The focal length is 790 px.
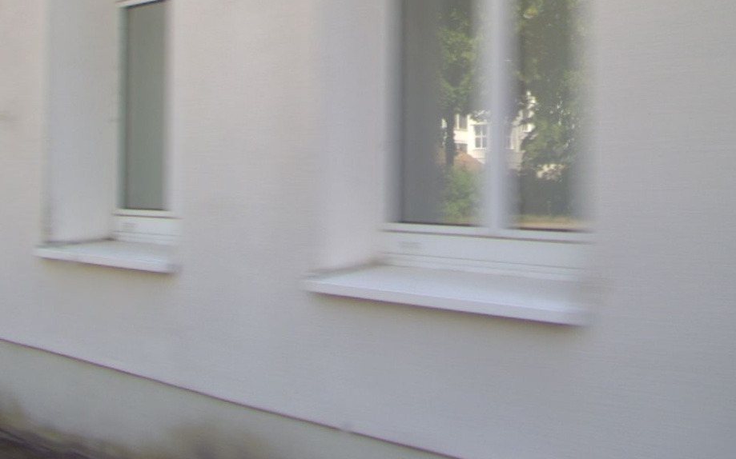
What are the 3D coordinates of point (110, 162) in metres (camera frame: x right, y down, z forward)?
(-1.45, -0.38, 4.68)

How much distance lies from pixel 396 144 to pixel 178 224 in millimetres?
1521

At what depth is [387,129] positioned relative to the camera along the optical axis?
3.37 meters

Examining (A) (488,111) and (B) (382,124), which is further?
(B) (382,124)

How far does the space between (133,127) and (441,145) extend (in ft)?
6.43

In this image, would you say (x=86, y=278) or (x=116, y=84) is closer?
(x=86, y=278)

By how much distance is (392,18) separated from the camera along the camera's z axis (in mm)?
3341

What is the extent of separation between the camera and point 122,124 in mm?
4696

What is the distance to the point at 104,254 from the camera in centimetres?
471

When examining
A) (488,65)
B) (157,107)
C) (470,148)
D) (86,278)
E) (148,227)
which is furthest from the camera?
(157,107)

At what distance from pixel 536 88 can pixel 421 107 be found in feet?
1.83

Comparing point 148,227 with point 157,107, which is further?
point 157,107

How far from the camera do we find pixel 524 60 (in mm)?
3031

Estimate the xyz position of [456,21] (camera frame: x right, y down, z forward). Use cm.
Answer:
(43, -95, 368)

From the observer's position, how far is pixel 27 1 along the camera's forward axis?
14.9 feet

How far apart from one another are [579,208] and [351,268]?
3.31 feet

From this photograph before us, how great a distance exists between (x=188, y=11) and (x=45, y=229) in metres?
1.37

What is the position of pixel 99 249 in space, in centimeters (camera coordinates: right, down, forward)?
(-149, 10, 468)

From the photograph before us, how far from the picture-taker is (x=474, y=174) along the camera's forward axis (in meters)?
3.67

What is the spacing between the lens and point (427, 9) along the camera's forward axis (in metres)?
3.69

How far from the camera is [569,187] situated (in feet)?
11.0

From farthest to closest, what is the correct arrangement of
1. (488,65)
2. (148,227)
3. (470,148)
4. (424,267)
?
(148,227)
(470,148)
(424,267)
(488,65)

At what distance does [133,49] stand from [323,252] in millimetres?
2249
